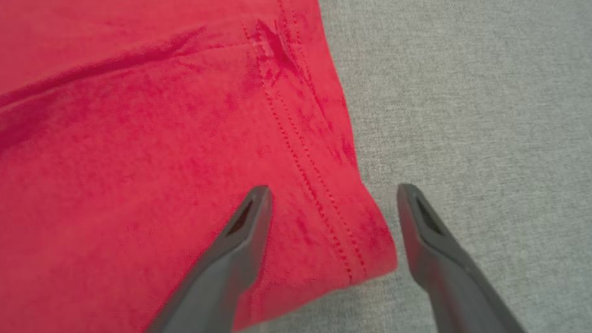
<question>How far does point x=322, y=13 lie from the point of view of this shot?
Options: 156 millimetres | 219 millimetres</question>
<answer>156 millimetres</answer>
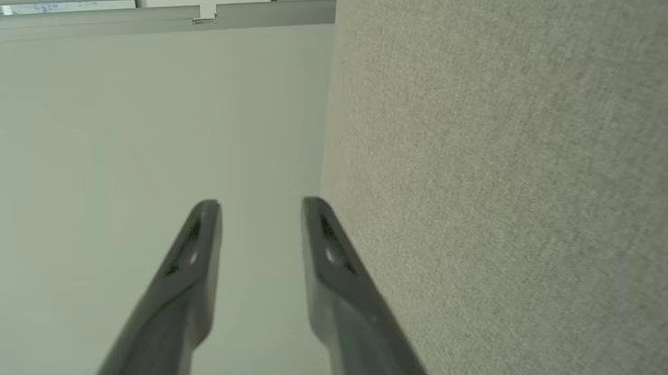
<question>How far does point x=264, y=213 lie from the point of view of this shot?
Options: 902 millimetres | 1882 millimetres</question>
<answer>902 millimetres</answer>
